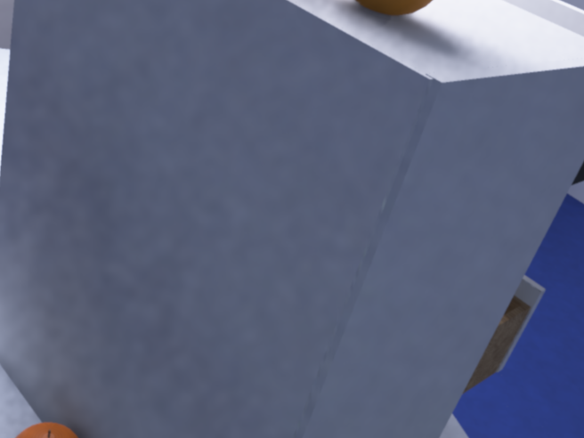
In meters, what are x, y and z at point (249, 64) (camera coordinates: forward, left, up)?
(0.515, 0.029, 0.107)

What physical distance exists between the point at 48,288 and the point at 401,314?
1.371 feet

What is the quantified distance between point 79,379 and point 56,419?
94 mm

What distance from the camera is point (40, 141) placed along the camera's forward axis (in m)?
0.749

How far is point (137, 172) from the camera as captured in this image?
0.637 meters

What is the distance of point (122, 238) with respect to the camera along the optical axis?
0.674 metres

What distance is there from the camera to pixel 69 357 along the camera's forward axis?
79.4 cm

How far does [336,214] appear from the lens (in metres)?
0.485

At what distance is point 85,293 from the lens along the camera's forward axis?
0.744m

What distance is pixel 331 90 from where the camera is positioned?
0.467 metres

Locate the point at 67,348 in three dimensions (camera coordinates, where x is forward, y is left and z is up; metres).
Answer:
(0.794, 0.239, -0.138)

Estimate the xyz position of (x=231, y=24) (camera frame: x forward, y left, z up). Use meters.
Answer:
(0.520, 0.043, 0.136)

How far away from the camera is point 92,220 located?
706mm

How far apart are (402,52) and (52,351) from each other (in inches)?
21.84

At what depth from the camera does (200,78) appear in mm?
555

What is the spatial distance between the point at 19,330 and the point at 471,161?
602mm
